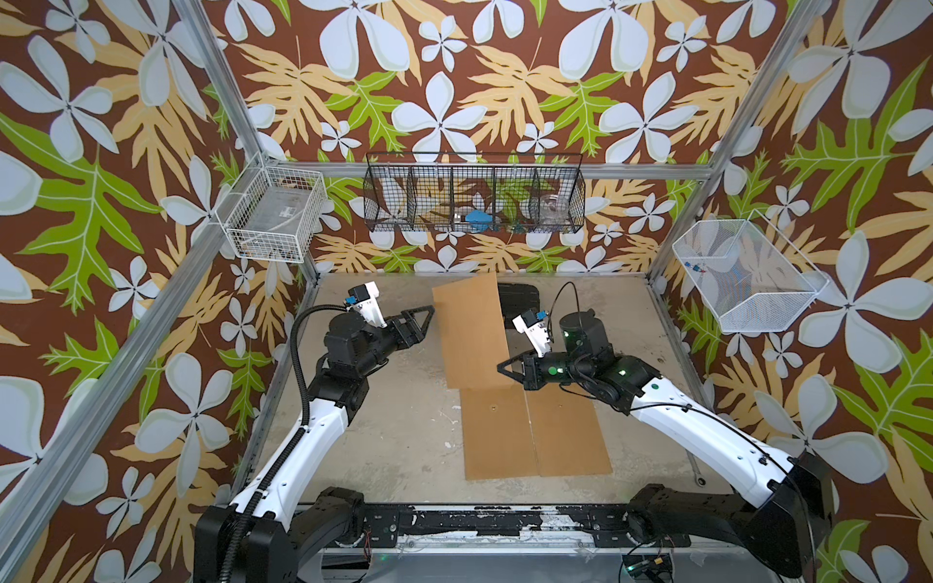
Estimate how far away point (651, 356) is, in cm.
103.5
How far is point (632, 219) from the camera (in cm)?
110.2
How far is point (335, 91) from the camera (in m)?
0.813
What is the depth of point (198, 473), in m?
0.732
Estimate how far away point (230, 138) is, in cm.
83.9
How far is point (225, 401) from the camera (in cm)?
81.9
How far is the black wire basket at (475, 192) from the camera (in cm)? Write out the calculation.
Physical span: about 21.1 cm
Opposite edges: (475, 153), (475, 231)
Span in the image = 231 - 153 = 78 px
Focal length: about 360 px
Distance from the camera = focal length * physical span / span in the image = 360 * 21.1 / 78 = 97.4 cm
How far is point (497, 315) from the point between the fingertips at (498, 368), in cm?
11.2
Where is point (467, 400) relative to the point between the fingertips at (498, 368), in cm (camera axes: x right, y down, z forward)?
-6.2, 11.8, 21.4
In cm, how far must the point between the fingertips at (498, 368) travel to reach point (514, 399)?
25.5
